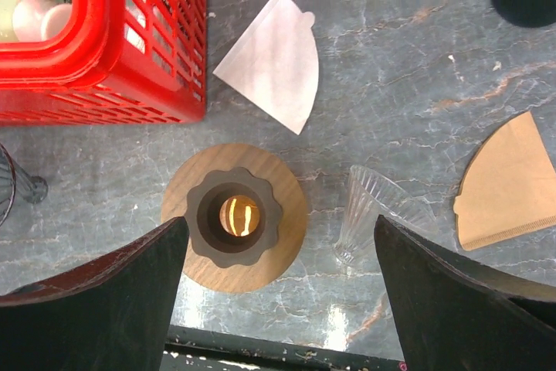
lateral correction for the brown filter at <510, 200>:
Right.
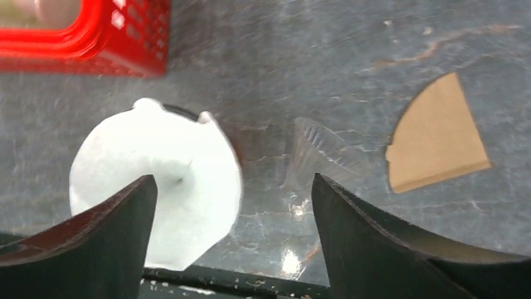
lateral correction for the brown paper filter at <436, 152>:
Right.
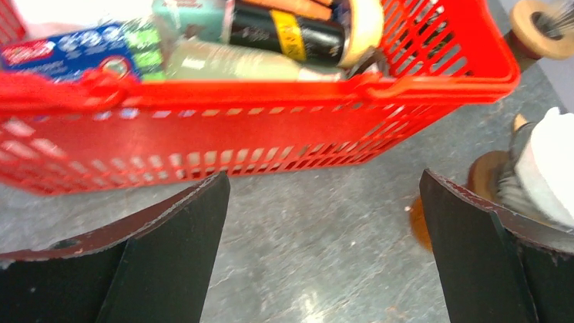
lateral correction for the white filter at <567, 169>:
Right.
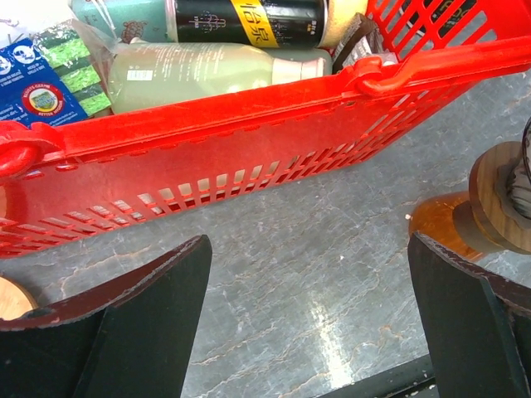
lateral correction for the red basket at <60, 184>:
Left.
